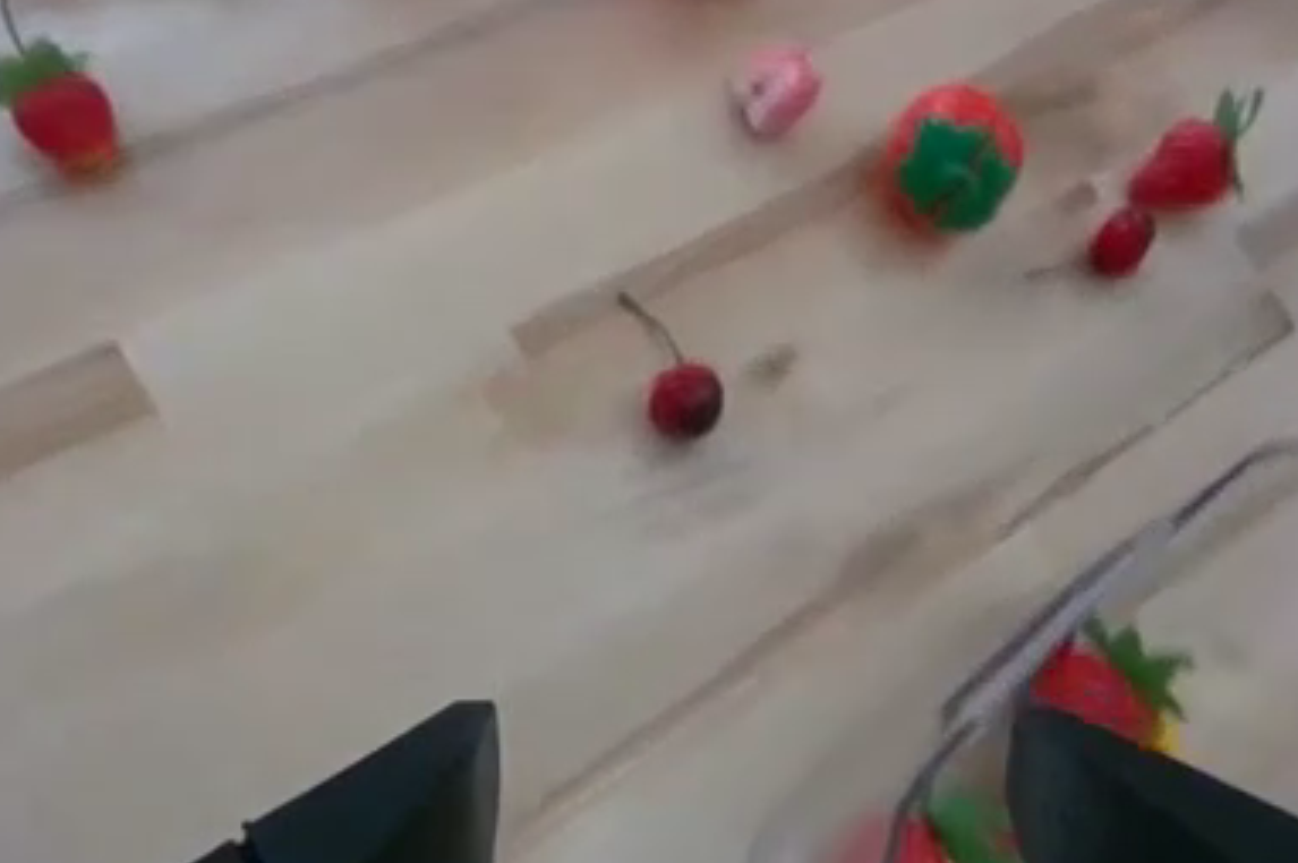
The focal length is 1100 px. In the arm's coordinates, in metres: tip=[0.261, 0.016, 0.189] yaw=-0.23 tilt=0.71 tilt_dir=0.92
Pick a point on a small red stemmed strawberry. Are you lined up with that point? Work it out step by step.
Small red stemmed strawberry: pixel (49, 93)
Going straight down, the gripper lands at: (452, 836)
Error right in the picture ~ -0.119 m
Error up in the picture ~ 0.187 m
Picture right, in the arm's axes = (cos(yaw), sin(yaw)) = (cos(-0.23), sin(-0.23)) = (0.974, -0.228)
Picture up, in the arm's axes = (-sin(yaw), cos(yaw)) = (0.228, 0.974)
Move = error right * picture right + error up * picture up = -0.119 * (0.974, -0.228) + 0.187 * (0.228, 0.974) = (-0.073, 0.209) m
New position = tip + move = (0.261, 0.016) + (-0.073, 0.209) = (0.188, 0.225) m
Distance to move = sqrt((-0.073)**2 + 0.209**2) = 0.221 m
Lined up (within 0.02 m)? 0.221 >= 0.02, so no
